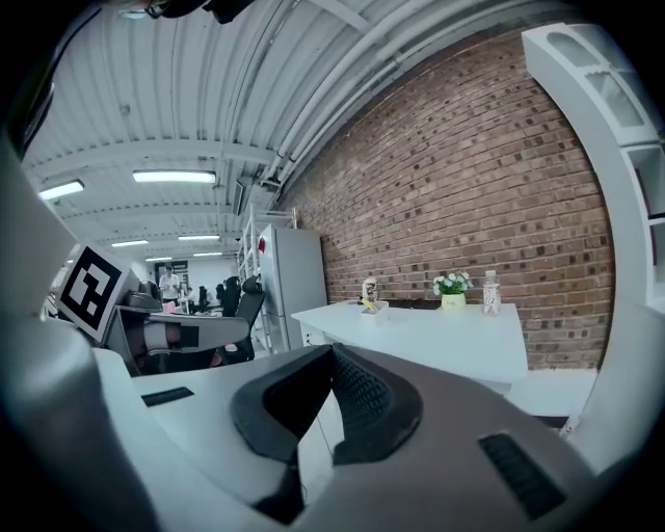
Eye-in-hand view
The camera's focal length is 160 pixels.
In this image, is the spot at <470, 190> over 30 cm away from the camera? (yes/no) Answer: Yes
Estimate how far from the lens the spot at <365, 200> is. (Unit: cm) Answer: 120.4 cm from the camera.
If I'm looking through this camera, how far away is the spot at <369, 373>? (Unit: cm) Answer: I'd say 6.8 cm.
